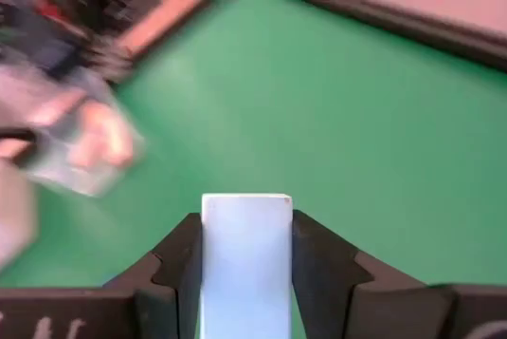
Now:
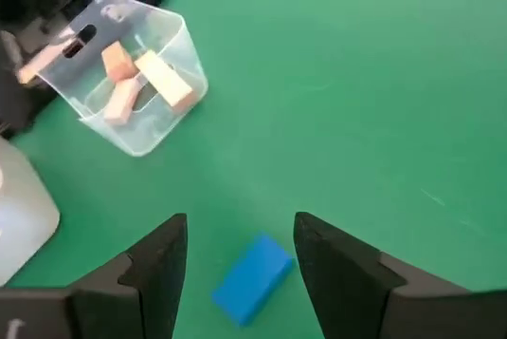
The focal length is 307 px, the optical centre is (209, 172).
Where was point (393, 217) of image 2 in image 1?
hidden
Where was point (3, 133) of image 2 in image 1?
[29, 159]
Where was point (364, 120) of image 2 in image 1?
hidden
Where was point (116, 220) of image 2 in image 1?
[67, 241]
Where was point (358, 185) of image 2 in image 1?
hidden
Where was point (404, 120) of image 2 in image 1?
hidden
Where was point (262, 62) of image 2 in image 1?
[184, 135]
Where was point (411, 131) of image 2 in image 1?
hidden
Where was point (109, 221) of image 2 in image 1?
[63, 241]
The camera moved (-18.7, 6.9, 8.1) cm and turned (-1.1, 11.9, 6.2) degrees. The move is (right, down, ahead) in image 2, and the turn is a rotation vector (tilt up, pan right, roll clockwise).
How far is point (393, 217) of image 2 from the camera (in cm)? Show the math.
Same point in image 1: hidden, so can't triangulate
Depth ≈ 20.9 cm
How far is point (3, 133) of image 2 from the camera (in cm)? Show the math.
Same point in image 1: (29, 159)
Lens distortion: small
With the camera's turn undone = (29, 159) rotated by (1.1, -11.9, -6.2) degrees = (-71, 177)
Shift in x = -71 - 3 = -74 px
Pixels from centre = -71 - 209 = -280 px
Depth = (focal length * move right - pixels from centre * move ahead) / shift = (307 * (-18.7) - (-280) * 8.1) / (-74) = (-5740.9 - (-2268)) / (-74) = -3472.9 / (-74) = 46.9 cm
